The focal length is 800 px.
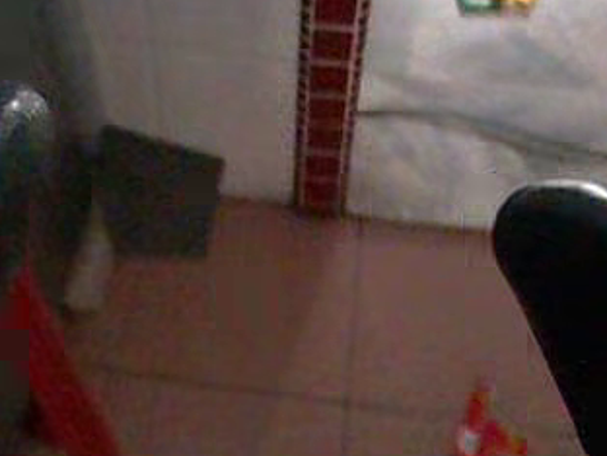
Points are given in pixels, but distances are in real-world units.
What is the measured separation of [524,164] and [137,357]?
616 mm

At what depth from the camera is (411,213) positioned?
111.5cm

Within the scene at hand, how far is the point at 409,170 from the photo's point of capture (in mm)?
1164

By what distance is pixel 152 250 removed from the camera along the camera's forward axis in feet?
3.422

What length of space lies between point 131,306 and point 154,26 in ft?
1.143

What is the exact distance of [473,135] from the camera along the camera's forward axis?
1.213 metres

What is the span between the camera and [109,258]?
1015mm

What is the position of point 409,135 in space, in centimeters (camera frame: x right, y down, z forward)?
(15.5, -14.0, 120.6)

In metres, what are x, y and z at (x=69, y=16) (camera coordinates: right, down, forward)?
(-0.278, -0.251, 0.909)

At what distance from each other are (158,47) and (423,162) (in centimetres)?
43.7

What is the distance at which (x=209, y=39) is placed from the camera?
0.915 m

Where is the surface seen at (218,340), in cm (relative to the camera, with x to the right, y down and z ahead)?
(-10.5, 13.4, 97.9)

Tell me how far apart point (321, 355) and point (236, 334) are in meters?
0.106

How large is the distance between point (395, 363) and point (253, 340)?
0.171 meters

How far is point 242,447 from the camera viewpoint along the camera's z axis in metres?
0.907

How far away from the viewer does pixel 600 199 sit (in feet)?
0.307

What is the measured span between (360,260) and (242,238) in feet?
0.522

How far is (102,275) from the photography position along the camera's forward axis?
0.997 metres
